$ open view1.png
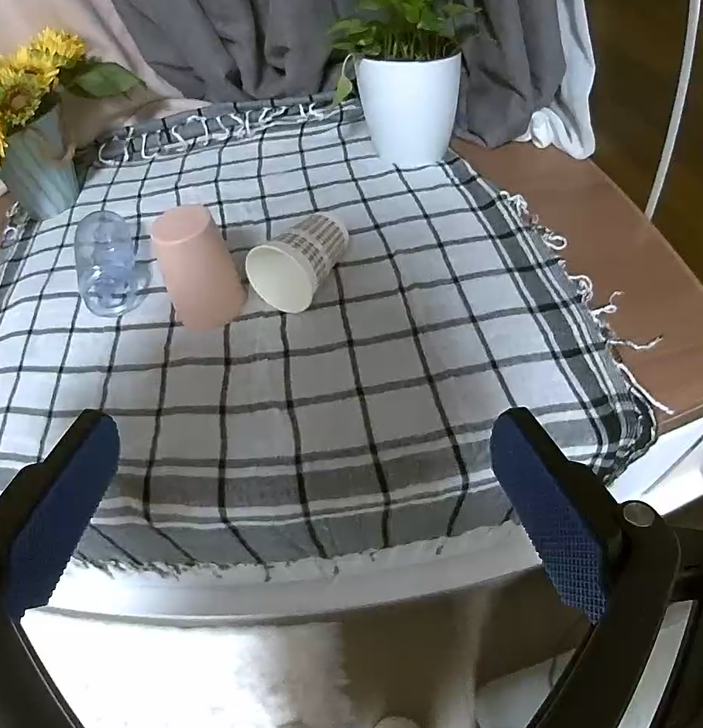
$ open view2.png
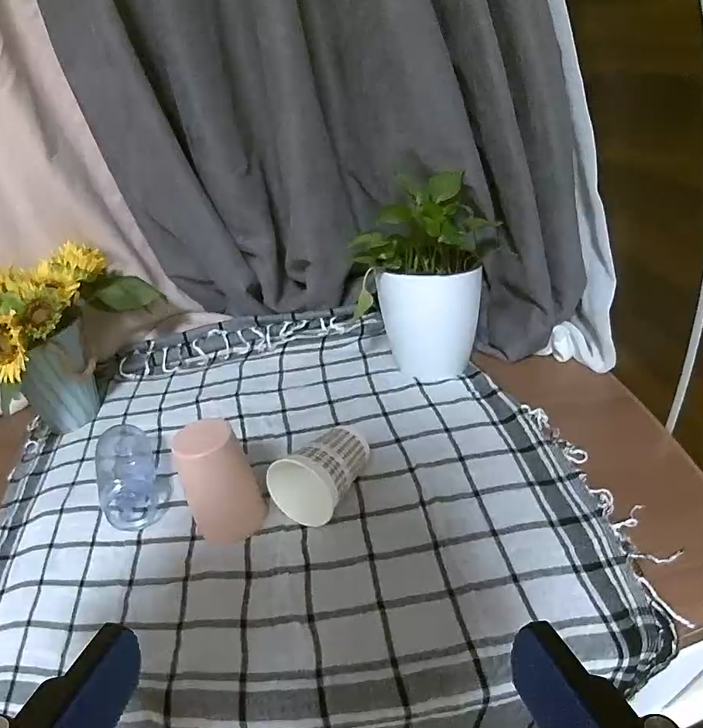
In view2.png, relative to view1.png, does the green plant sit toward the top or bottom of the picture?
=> bottom
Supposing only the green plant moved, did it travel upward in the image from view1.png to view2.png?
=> no
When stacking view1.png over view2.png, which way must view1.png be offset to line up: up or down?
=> down
